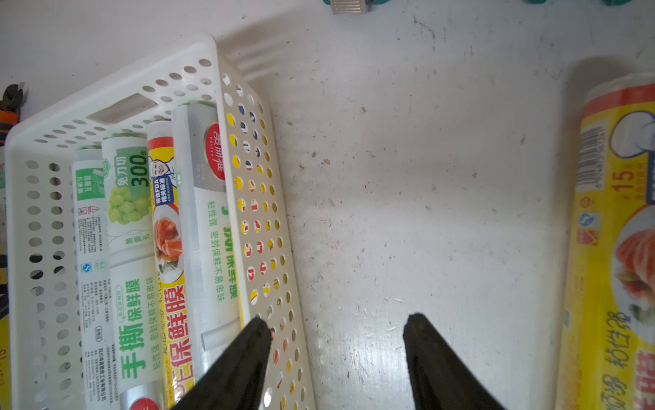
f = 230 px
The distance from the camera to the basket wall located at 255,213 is 17 centimeters.
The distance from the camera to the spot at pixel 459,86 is 19 centimeters.
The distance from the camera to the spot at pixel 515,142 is 18 centimeters.
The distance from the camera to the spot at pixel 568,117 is 17 centimeters.
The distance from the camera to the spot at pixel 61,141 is 22 centimeters.
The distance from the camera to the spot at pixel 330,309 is 21 centimeters.
